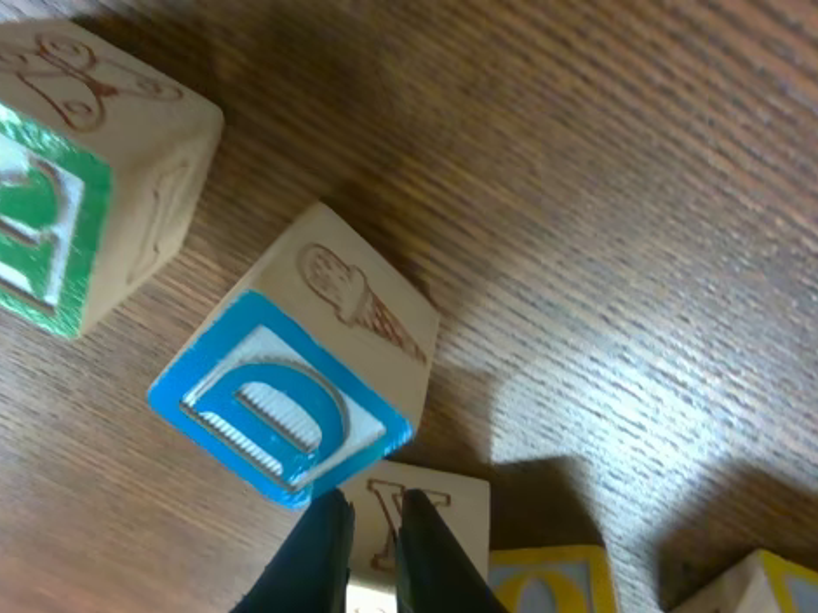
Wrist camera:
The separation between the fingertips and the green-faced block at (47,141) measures 7.2 cm.
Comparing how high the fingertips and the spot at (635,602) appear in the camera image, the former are higher.
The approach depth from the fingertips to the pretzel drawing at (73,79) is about 0.7 cm.
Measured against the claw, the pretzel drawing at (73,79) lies left.
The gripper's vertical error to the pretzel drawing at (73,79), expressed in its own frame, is 6.8 cm up.
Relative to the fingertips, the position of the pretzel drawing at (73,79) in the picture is higher.
